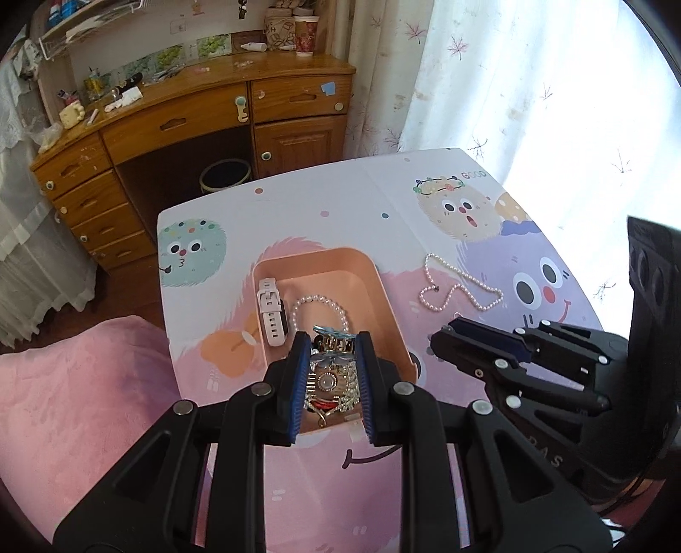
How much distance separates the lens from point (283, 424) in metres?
0.069

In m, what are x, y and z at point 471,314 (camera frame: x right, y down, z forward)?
(0.184, 0.064, 0.311)

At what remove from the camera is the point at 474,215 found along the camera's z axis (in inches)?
16.63

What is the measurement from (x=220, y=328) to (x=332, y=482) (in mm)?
208

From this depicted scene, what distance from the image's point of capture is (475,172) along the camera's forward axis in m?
0.507

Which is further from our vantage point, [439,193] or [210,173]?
[210,173]

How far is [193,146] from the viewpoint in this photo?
0.718 metres

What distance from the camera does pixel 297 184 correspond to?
1.359 feet

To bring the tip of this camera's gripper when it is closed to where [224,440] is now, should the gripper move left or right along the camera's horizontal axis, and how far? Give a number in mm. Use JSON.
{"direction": "left", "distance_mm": 29}

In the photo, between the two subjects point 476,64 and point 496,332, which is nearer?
point 496,332

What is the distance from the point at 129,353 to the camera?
1.247ft

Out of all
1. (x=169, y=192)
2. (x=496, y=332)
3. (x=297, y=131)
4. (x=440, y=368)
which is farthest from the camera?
(x=169, y=192)

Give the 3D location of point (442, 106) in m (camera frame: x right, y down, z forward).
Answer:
(0.269, -0.400, 0.521)

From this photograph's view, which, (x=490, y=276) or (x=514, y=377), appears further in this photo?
(x=490, y=276)

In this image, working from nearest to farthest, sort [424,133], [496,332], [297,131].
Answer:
[496,332] → [424,133] → [297,131]

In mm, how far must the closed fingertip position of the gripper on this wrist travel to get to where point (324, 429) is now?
114

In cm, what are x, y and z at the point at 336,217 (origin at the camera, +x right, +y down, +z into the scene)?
(0.2, -7.3, 38.1)

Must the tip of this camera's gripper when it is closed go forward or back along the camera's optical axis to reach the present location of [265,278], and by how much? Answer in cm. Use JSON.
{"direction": "forward", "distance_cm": 15.4}

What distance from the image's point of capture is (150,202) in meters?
0.879

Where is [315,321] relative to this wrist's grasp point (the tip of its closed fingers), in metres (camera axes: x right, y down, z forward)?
(-0.021, 0.026, 0.158)

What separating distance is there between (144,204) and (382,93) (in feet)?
3.188

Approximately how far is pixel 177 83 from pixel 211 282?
766 mm

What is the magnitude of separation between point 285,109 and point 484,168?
2.070 ft

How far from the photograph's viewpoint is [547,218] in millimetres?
407

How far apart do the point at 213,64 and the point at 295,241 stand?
93.0 centimetres

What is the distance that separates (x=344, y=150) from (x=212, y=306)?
90.9 cm

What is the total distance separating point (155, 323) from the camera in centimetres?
88.2
